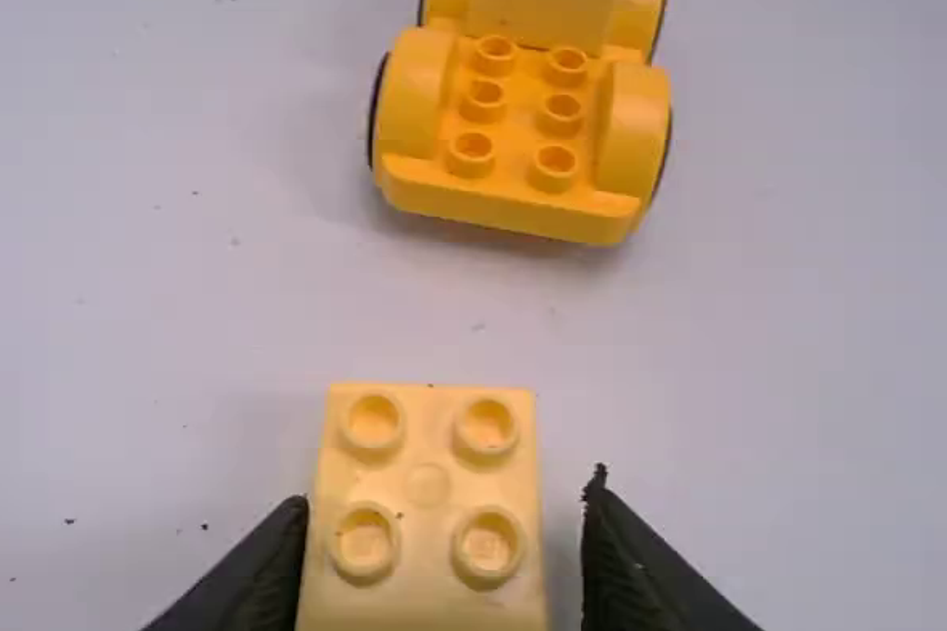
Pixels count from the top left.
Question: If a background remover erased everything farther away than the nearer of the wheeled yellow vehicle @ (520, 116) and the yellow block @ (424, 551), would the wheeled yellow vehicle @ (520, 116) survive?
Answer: no

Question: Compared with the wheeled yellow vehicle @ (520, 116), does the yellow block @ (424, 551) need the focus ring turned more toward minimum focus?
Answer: yes

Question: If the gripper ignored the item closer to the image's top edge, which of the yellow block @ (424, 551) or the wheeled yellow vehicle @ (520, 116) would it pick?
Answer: the yellow block

